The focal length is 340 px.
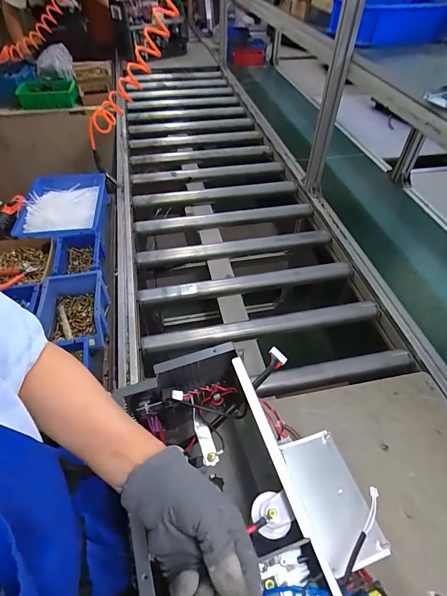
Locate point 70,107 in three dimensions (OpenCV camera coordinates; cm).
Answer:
(-70.8, -88.2, 157.2)

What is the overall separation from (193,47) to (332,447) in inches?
107.76

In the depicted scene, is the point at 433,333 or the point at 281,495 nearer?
the point at 281,495

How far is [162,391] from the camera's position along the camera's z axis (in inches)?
19.38

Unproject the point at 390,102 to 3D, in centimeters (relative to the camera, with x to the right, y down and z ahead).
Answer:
(36.6, -42.7, 74.2)

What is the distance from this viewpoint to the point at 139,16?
209.0 centimetres

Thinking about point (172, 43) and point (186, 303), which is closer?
point (186, 303)

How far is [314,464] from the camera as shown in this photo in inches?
18.36

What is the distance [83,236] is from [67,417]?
2.050 feet

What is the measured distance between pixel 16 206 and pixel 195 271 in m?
0.616

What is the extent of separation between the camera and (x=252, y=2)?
1439mm

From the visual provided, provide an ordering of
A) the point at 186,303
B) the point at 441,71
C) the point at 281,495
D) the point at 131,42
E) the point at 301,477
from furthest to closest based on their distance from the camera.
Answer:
the point at 131,42 > the point at 186,303 > the point at 441,71 > the point at 301,477 > the point at 281,495

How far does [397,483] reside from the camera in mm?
572

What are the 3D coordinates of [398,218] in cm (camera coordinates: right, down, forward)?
(60.2, -27.4, 116.5)

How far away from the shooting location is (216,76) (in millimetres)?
1900

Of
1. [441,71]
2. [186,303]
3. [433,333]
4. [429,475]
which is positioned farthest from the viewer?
[186,303]

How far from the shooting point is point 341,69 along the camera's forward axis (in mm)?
863

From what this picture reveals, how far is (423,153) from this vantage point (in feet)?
4.301

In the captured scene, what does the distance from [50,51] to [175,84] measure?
24.64 inches

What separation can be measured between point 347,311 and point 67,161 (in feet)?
4.960

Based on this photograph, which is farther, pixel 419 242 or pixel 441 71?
pixel 419 242

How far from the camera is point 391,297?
85.5cm

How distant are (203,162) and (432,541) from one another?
134.2cm
